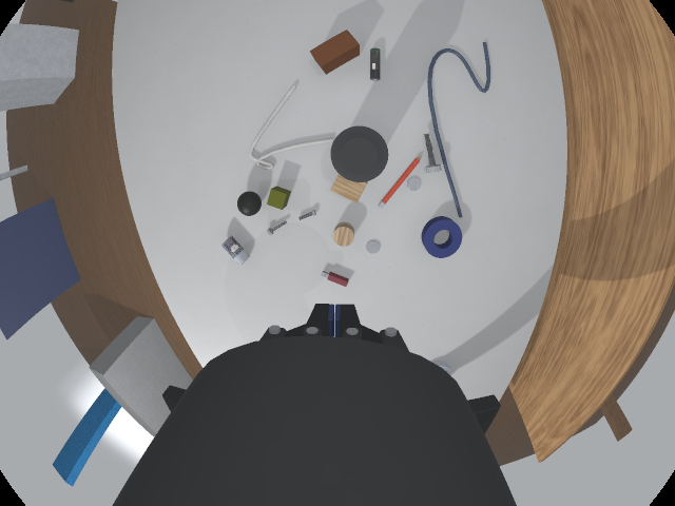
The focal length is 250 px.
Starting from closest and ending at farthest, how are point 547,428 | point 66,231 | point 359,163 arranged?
point 359,163 < point 547,428 < point 66,231

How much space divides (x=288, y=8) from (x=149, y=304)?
6.074 ft

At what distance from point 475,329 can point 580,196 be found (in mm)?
389

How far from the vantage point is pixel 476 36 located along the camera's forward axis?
0.24 meters

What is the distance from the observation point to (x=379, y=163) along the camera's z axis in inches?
8.67

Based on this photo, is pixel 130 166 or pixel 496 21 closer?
pixel 496 21

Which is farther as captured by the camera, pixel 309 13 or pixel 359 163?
pixel 309 13

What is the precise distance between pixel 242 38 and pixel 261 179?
9.93 inches

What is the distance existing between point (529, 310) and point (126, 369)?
2008mm

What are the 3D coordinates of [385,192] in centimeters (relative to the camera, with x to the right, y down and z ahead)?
(7.3, -9.3, 37.0)

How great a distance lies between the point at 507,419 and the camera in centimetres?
166.5

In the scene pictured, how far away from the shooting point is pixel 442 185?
35.5 cm

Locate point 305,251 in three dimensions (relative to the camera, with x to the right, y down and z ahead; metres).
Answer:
(-0.055, -0.003, 0.423)

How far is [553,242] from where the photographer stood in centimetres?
36.7

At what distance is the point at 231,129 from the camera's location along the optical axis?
1.133 ft

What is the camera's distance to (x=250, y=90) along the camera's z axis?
0.32 meters

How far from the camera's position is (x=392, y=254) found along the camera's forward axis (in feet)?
1.35

